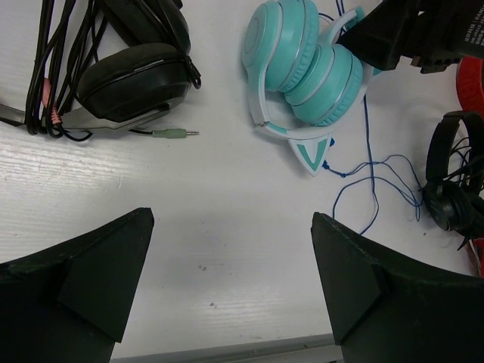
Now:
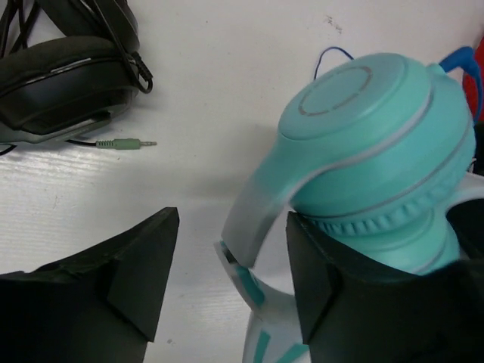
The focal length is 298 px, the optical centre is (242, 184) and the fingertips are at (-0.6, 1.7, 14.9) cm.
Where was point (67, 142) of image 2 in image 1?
[130, 131]
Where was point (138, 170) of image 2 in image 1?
[184, 156]
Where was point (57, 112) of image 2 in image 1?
[135, 103]
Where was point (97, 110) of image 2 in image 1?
[161, 102]
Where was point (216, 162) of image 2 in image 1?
[246, 150]
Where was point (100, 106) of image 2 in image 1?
[164, 98]
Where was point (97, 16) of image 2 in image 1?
[165, 27]
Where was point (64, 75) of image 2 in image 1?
[143, 73]
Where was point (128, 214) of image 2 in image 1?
[177, 193]
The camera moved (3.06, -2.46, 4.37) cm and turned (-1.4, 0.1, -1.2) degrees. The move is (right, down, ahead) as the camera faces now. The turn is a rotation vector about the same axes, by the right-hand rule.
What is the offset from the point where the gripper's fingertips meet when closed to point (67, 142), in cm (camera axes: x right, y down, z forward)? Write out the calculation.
Same point in image 1: (130, 131)
Lens distortion: small
Without the rotation = (130, 131) rotated by (1.4, -0.1, 1.2) degrees = (130, 121)
Parallax in x = 130 − 67 = 63 px
Pixels from centre = 130 − 242 = -112 px
Depth = (focal length × move right − pixels from centre × move ahead) / parallax = (298 × 3.06 − (-112) × 4.37) / 63 = (911.88 − (-489.44)) / 63 = 1401.32 / 63 = 22.2 cm
Right of the camera = (x − centre x) × depth / focal length = (67 − 242) × 22.2 / 298 = -13.0 cm
Down from the camera = (y − centre y) × depth / focal length = (142 − 184) × 22.2 / 298 = -3.1 cm
From the fingertips = (right, down, depth) − fingertips = (-13.0, -3.1, 22.2) − (-0.6, 1.7, 14.9) = (-12.4, -4.8, 7.3) cm
Between the fingers? no
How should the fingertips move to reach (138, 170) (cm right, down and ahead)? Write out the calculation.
Same point in image 1: (184, 156)
Lens distortion: small
Without the rotation = (184, 156) rotated by (1.4, -0.1, 1.2) degrees = (184, 147)
Parallax in x = 184 − 138 = 46 px
Pixels from centre = 184 − 242 = -58 px
Depth = (focal length × move right − pixels from centre × move ahead) / parallax = (298 × 3.06 − (-58) × 4.37) / 46 = (911.88 − (-253.46)) / 46 = 1165.34 / 46 = 25.3 cm
Right of the camera = (x − centre x) × depth / focal length = (138 − 242) × 25.3 / 298 = -8.8 cm
Down from the camera = (y − centre y) × depth / focal length = (170 − 184) × 25.3 / 298 = -1.2 cm
From the fingertips = (right, down, depth) − fingertips = (-8.8, -1.2, 25.3) − (-0.6, 1.7, 14.9) = (-8.2, -2.9, 10.4) cm
Between the fingers? no
